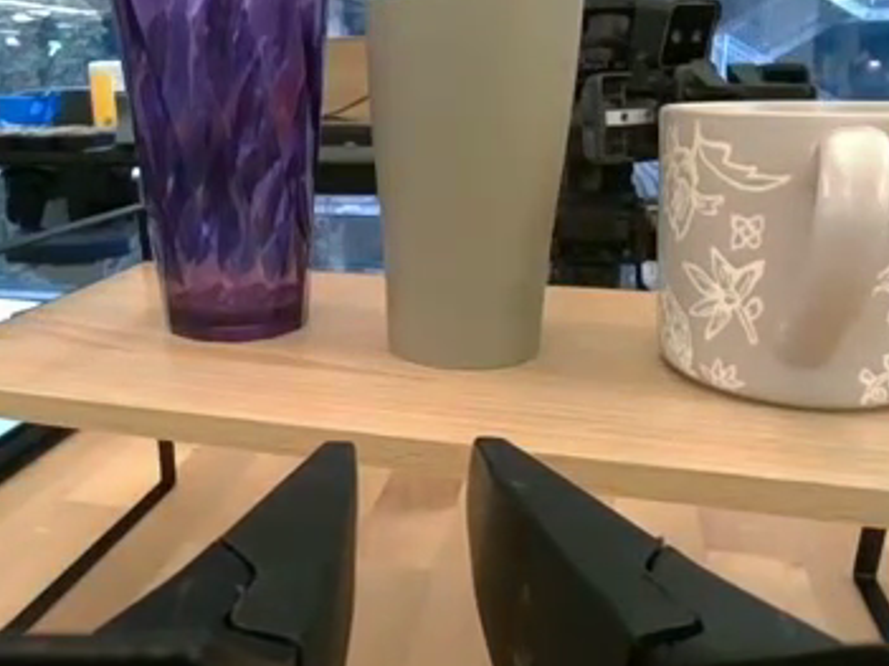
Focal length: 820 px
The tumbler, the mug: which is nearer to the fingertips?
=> The mug
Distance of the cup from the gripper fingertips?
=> 0.192 meters
